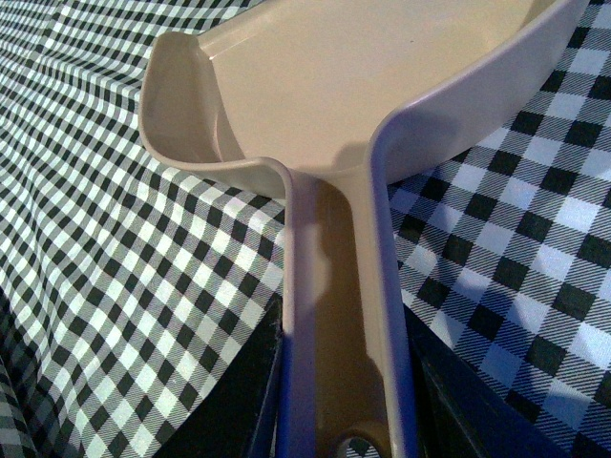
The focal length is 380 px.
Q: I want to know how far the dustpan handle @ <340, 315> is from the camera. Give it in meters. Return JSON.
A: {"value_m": 0.099}
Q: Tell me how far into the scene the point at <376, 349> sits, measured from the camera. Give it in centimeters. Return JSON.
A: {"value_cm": 8.6}
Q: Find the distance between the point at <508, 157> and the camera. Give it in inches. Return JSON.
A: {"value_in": 6.1}
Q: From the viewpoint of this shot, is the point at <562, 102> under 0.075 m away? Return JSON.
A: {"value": false}
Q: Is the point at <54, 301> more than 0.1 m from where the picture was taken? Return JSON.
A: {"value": true}
